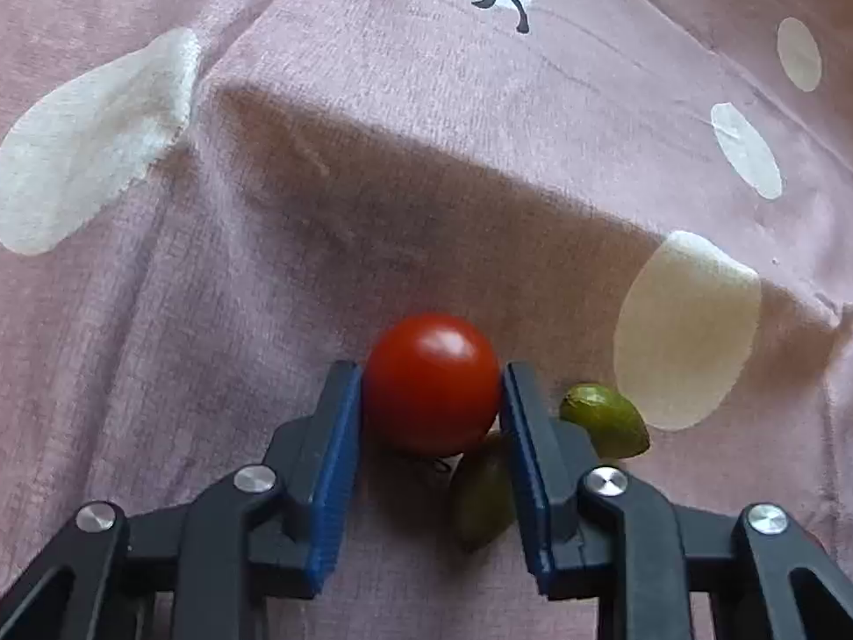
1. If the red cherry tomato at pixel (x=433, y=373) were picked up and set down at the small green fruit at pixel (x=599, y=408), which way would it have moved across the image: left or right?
right
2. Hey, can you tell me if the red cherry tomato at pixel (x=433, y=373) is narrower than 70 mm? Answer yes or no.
yes
